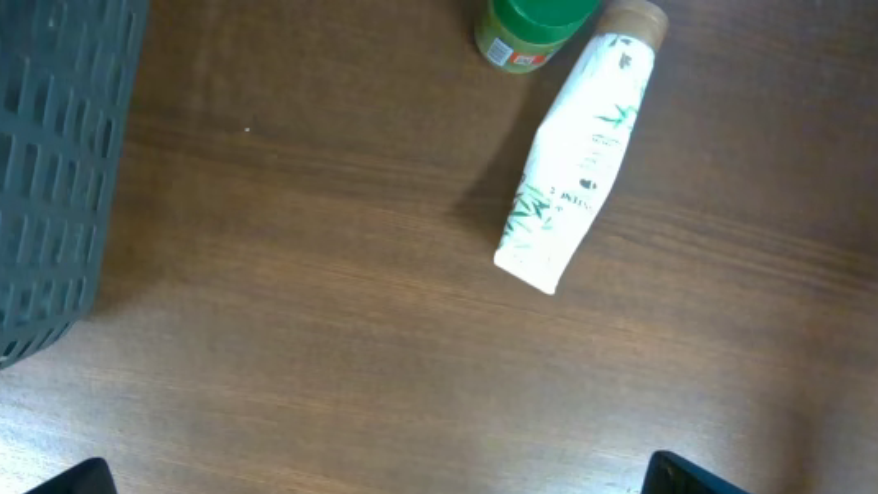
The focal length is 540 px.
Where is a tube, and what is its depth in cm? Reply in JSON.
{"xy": [576, 153], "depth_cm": 39.0}
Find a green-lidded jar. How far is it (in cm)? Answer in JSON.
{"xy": [525, 27], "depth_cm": 34.4}
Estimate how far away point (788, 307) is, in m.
0.436
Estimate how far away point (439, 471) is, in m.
0.431
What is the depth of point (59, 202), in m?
0.316
